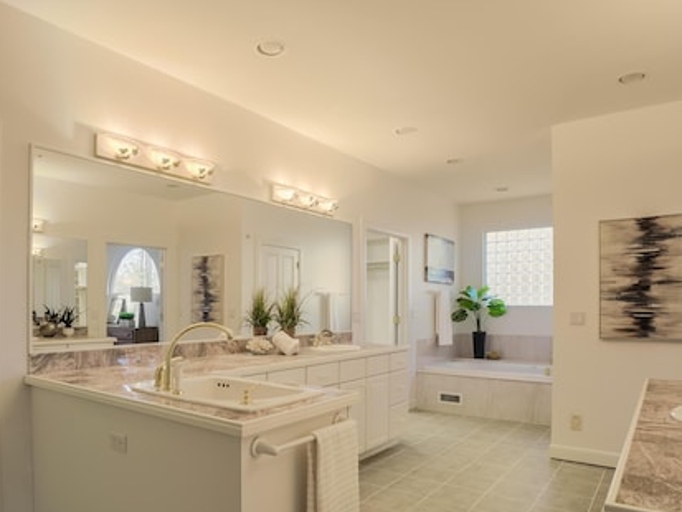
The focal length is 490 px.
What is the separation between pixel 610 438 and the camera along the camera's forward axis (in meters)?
3.56

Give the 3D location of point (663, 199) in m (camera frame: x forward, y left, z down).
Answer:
(3.55, -2.25, -0.39)

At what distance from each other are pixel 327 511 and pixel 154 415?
676 mm

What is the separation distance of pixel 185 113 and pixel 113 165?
0.63 m

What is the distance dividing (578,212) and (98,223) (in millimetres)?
3369

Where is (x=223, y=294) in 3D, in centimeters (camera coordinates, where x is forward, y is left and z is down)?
(329, 80, 27)

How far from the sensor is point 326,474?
159 cm

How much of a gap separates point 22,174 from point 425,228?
4382 mm

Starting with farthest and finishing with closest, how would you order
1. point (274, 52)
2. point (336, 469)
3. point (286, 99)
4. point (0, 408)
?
point (286, 99) → point (274, 52) → point (0, 408) → point (336, 469)

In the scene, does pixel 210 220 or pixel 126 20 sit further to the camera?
pixel 210 220

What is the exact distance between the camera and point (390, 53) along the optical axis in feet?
9.25

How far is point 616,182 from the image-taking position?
371cm

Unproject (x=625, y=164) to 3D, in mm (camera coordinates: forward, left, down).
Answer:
(3692, -2057, -651)

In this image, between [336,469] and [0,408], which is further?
[0,408]

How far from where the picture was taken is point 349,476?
5.57ft

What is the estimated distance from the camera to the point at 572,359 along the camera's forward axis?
12.3 feet

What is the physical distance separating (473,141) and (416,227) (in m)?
1.59

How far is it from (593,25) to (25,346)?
319 cm

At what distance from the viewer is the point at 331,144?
4381 millimetres

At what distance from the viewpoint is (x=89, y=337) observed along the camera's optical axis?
259 centimetres

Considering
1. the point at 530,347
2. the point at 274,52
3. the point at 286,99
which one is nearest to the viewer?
the point at 274,52

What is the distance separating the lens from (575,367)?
12.2 feet

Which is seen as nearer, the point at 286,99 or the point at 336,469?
the point at 336,469
